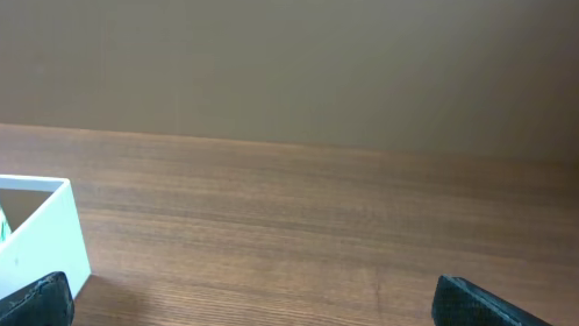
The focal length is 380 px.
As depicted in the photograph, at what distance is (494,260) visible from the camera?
0.407m

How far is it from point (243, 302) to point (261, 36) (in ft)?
1.259

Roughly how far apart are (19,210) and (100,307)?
0.353ft

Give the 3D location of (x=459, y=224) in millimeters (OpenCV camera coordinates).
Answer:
(200, 72, 461)

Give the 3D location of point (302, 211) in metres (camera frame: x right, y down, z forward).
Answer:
(0.015, 0.058, 0.463)

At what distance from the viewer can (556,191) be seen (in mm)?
547

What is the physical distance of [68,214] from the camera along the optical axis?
0.293 meters

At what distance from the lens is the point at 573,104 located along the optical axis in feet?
1.930

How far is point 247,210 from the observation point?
1.501 feet

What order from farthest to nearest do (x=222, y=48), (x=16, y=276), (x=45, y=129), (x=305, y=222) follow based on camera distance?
1. (x=45, y=129)
2. (x=222, y=48)
3. (x=305, y=222)
4. (x=16, y=276)

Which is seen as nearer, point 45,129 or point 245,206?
point 245,206

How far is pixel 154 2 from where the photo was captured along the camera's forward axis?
21.19 inches

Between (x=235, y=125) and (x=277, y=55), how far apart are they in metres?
0.136

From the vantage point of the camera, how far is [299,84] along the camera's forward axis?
1.933ft

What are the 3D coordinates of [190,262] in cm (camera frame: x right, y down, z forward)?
(-9.9, 9.8, 36.9)

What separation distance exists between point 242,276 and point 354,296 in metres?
0.104

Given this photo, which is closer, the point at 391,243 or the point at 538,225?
the point at 391,243

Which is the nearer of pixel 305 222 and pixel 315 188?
pixel 305 222

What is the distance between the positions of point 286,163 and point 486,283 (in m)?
0.299

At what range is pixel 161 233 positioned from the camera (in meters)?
0.404

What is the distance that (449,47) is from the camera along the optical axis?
21.82 inches

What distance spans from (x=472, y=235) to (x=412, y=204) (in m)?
0.078

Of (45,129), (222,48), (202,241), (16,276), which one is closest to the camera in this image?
(16,276)
